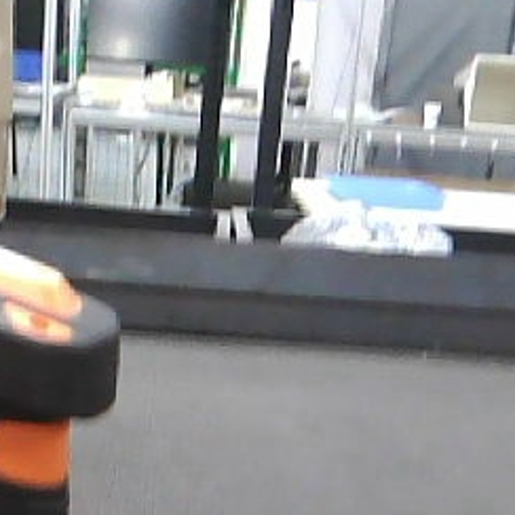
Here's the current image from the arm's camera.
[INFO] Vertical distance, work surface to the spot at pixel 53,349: 6 inches
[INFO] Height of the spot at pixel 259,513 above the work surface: 0 inches
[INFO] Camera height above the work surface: 10 inches
